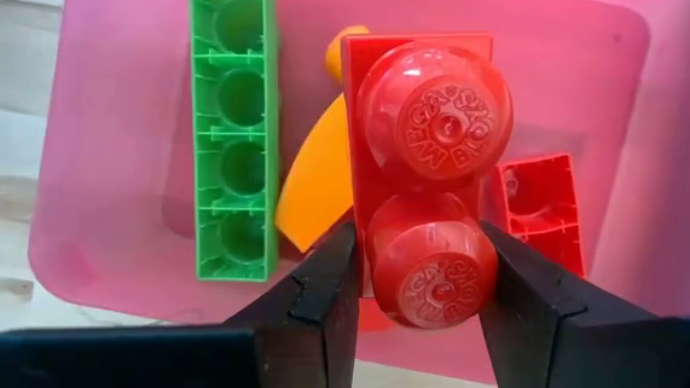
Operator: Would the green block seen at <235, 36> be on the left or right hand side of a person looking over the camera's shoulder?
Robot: left
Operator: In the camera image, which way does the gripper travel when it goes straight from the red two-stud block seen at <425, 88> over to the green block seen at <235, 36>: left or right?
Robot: left
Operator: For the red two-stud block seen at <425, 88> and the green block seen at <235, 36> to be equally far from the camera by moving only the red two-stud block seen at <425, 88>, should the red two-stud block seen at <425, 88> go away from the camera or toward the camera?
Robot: away from the camera
